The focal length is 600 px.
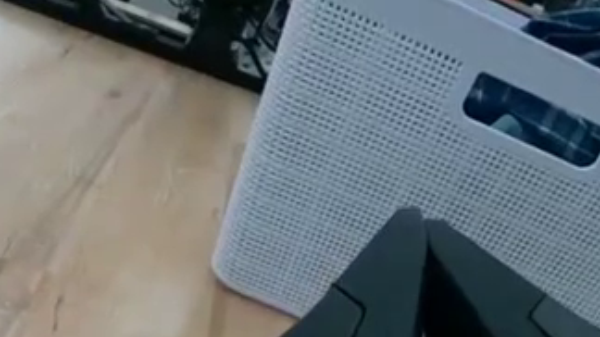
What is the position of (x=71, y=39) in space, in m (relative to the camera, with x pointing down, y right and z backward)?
(-0.134, -0.236, -0.646)

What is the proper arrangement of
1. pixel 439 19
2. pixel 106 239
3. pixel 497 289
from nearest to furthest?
pixel 497 289
pixel 439 19
pixel 106 239

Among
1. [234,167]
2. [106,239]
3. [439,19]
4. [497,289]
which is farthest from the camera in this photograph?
[234,167]

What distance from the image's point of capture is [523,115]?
292 millimetres

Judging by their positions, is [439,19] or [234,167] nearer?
[439,19]

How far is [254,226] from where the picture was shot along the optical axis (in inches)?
13.02

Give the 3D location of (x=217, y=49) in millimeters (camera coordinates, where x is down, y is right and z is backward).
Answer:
(-137, -92, -698)

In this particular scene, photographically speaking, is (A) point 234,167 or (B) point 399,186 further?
(A) point 234,167

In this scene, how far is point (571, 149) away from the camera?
0.29 meters

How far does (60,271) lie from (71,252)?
1.9 centimetres

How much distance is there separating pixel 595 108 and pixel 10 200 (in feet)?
1.08

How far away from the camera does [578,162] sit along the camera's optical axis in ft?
0.95

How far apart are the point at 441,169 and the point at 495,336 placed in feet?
0.74

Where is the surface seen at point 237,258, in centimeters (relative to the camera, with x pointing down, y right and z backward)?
(5.0, -3.4, -34.3)

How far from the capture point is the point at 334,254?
32.3 cm

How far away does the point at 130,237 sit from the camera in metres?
0.39

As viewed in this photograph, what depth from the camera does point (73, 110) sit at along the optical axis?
508 mm

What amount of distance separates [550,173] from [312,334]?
0.24m

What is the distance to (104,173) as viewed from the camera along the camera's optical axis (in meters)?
0.44

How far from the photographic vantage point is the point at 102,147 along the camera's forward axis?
47.0 centimetres

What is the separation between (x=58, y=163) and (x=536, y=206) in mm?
315

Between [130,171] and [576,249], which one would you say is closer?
[576,249]

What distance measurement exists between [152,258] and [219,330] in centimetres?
6.7
